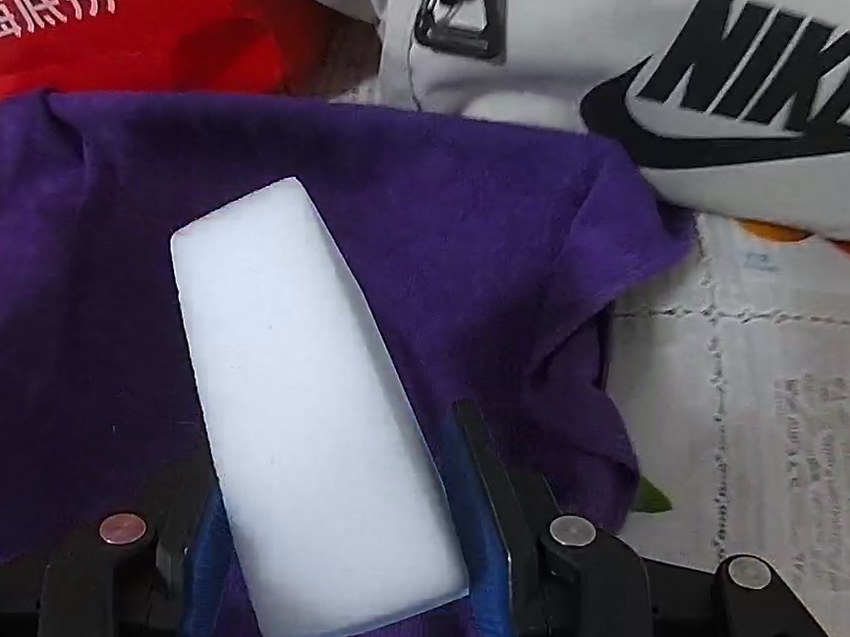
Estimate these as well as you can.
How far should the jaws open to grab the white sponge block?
3.5cm.
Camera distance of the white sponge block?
9.1cm.
